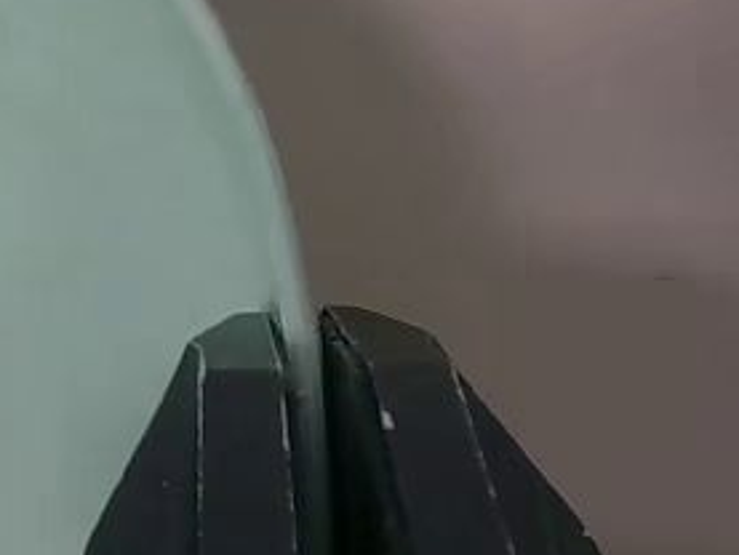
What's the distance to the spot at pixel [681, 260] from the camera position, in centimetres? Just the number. 12.7
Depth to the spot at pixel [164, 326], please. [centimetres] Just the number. 11.3
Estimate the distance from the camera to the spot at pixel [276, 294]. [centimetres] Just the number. 9.5
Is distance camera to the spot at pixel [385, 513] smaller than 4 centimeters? No
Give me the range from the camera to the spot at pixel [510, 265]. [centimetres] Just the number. 13.0
